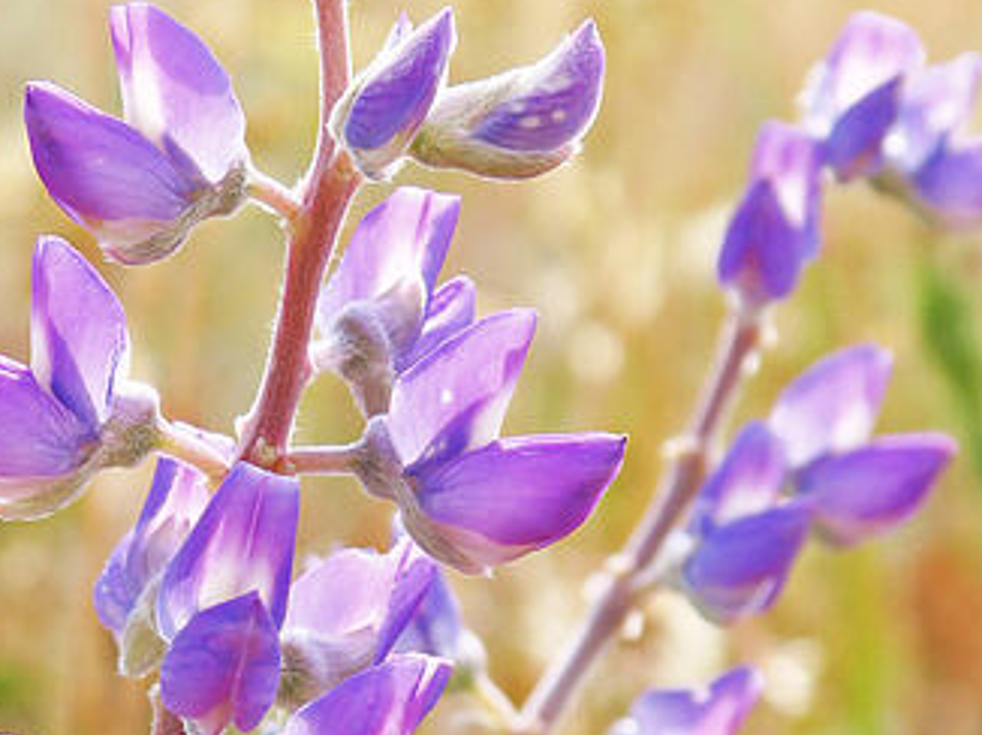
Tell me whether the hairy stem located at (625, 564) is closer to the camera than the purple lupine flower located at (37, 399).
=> No.
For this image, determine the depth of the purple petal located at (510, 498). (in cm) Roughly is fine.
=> Its depth is about 19 centimeters.
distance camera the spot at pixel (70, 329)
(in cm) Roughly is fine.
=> The depth is 20 centimeters.
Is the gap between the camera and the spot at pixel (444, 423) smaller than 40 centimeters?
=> Yes.
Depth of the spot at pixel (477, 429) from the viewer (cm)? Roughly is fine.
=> Depth: 20 centimeters.
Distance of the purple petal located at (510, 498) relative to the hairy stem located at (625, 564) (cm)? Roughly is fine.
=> ~6 centimeters
